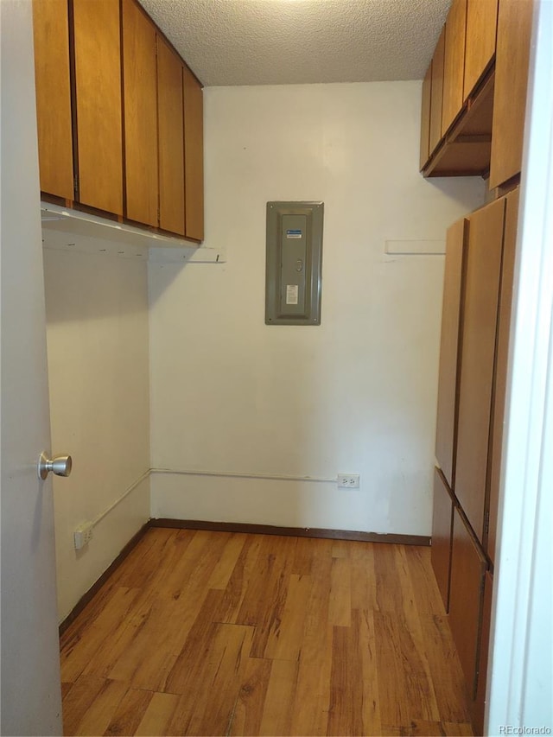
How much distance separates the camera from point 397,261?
2.89m

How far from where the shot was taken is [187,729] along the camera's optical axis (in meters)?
1.72

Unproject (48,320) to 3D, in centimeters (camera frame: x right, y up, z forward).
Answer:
(-88, 18, 206)

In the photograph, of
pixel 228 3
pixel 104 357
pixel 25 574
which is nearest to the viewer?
pixel 25 574

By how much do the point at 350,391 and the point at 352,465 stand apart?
42cm

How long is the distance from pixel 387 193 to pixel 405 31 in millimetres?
783

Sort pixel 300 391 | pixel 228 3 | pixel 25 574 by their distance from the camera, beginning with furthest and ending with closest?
pixel 300 391 > pixel 228 3 > pixel 25 574

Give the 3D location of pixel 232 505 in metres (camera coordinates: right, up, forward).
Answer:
(-0.26, -0.82, 3.18)

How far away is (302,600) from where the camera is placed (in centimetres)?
246

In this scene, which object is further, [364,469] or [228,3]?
[364,469]

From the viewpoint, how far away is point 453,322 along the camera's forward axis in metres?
1.97

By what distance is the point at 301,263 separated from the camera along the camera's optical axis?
2.94 meters

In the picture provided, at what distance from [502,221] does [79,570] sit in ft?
7.11

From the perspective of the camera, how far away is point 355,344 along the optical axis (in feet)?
9.73

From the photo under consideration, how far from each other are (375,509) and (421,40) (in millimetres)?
2349

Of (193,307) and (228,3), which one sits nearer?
(228,3)

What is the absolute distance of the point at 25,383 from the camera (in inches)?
40.8

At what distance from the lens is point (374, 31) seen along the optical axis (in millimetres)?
2246

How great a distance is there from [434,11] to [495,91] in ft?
3.00

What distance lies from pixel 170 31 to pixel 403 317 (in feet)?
5.74

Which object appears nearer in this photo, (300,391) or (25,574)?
(25,574)

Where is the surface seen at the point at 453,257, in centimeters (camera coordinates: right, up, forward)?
(66, 41, 199)

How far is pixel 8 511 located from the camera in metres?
0.97
